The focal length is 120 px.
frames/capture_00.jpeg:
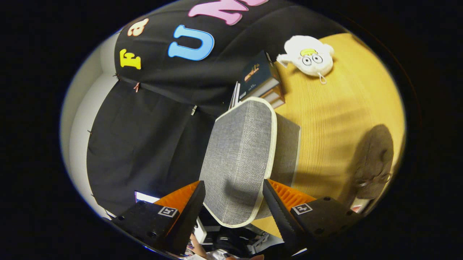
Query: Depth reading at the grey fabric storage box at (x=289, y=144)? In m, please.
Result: 0.239 metres.
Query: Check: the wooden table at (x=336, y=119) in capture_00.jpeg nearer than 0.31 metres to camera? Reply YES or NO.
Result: YES.
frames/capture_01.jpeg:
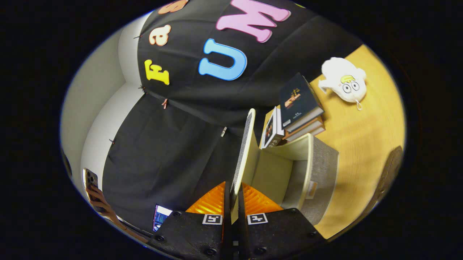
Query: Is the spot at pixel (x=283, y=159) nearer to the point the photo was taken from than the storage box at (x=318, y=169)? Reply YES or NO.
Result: NO.
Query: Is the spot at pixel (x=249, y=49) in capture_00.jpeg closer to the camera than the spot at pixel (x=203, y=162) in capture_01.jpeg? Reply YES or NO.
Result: YES.
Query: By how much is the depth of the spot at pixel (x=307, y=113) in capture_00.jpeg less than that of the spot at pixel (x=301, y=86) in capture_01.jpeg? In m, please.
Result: 0.093 metres.
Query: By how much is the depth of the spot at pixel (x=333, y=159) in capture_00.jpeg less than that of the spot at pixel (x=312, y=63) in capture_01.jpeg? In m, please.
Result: 0.263 metres.
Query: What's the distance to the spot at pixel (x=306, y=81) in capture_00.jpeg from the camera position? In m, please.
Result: 0.302 metres.
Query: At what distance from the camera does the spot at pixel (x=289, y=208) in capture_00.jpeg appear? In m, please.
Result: 0.071 metres.
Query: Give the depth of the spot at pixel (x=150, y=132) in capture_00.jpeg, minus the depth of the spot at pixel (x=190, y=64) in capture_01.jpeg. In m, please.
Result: 0.188 metres.
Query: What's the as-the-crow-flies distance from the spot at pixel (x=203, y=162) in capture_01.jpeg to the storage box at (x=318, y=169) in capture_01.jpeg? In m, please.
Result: 0.957 metres.
